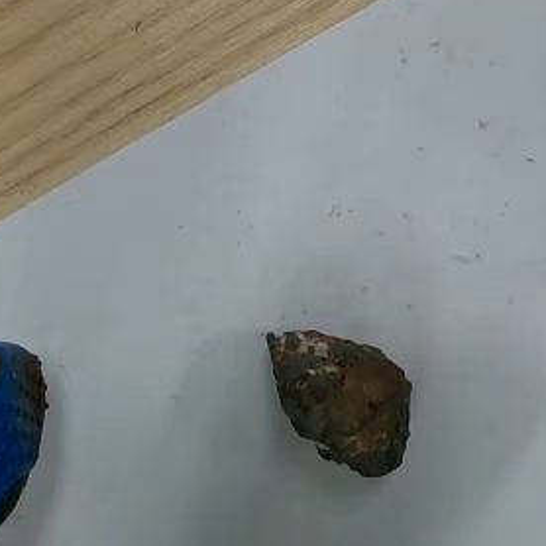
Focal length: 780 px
What's the distance to the white paper from the camera position in mm? No need to be exact.
125 millimeters
how wide would u say the mineral is
Give it in mm. No need to be exact.
20 millimeters
